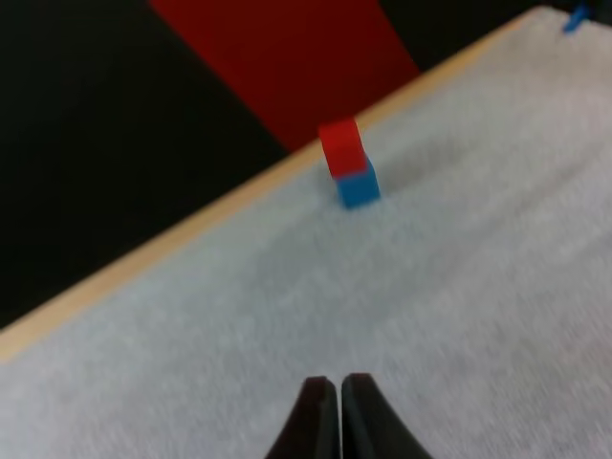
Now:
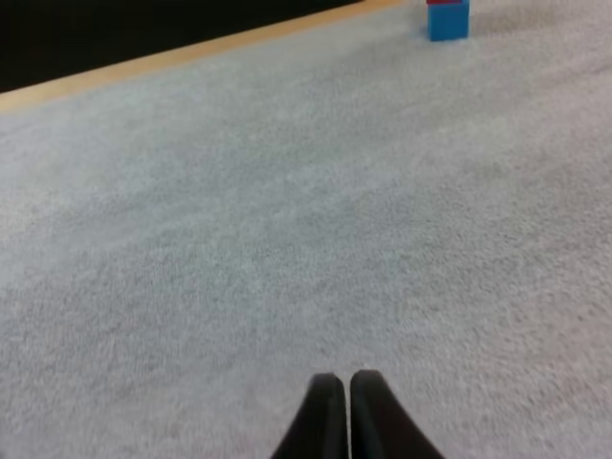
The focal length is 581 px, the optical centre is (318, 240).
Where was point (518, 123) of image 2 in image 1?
[463, 295]
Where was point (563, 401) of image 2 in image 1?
out of view
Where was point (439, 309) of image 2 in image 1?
out of view
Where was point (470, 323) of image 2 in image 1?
out of view
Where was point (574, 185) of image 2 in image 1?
[542, 364]
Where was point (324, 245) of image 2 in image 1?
out of view
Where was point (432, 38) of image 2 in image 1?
[347, 206]
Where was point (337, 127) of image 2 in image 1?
[283, 344]
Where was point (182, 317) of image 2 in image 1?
out of view
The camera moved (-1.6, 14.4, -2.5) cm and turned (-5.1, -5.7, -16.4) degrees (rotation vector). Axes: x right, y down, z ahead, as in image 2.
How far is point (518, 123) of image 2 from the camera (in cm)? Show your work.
In image 1: (463, 295)
Lens distortion: small
Corrected for the turn = (463, 295) rotated by (5.1, 5.7, 16.4) degrees = (509, 292)
Parallax in y = 292 - 123 = 169 px
Pixels from centre = 292 - 240 = 52 px
Depth = (focal length · move down - pixels from centre · move ahead) / parallax = (581 · 14.4 - 52 · (-2.5)) / 169 = (8366.4 - (-130)) / 169 = 8496.4 / 169 = 50.3 cm
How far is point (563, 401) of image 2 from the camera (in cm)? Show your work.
In image 1: out of view, so can't triangulate
Estimated depth ≈ 33.0 cm
